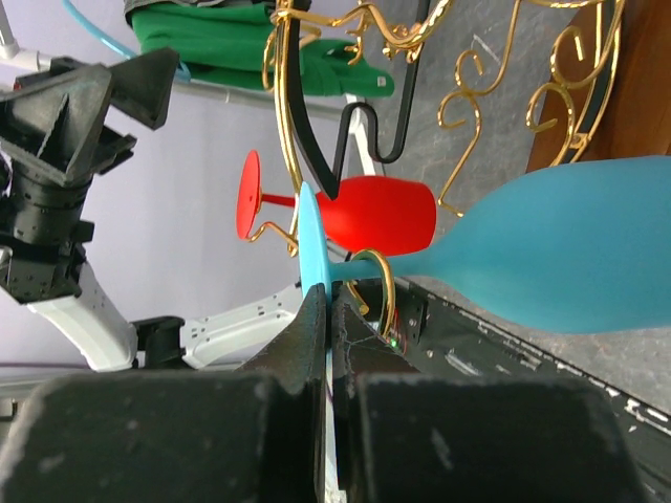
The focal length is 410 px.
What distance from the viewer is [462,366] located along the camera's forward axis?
19.72 inches

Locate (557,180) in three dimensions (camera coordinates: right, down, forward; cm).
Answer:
(8.5, -2.8, 15.6)

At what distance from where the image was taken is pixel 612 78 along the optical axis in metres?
0.32

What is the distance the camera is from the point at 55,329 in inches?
30.39

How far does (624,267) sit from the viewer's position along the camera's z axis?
140 millimetres

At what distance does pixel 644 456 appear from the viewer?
31.3 cm

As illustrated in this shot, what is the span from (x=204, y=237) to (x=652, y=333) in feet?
2.42

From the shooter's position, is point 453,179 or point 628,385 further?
point 453,179

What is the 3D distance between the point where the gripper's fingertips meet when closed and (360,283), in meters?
0.50

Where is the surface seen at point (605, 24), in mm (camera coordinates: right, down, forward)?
(223, -188, 334)

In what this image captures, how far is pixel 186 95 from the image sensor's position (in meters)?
0.76

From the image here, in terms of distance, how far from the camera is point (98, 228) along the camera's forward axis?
0.76 m

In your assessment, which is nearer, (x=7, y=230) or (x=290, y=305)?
(x=7, y=230)

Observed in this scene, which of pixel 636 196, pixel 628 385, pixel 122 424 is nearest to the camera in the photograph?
pixel 122 424

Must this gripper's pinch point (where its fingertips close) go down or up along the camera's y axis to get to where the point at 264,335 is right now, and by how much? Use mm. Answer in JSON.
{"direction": "down", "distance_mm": 102}

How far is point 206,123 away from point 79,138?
547 mm

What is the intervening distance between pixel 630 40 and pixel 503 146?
5.90 inches

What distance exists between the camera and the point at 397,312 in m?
0.63

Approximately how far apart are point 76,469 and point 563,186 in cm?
16.7

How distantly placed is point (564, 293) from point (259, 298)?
809 millimetres

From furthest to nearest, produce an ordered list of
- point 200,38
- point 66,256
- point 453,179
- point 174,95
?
point 174,95 > point 453,179 > point 200,38 > point 66,256

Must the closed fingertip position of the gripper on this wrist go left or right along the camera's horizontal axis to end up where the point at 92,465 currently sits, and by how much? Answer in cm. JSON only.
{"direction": "left", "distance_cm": 1.7}

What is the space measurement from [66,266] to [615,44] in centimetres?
53.1

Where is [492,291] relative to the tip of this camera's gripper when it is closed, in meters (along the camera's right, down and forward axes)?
(0.062, -0.002, 0.006)

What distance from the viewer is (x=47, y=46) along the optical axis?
0.67 meters

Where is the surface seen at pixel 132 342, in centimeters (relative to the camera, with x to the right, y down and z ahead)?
(-27.9, 12.3, 55.9)

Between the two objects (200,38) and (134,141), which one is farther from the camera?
(200,38)
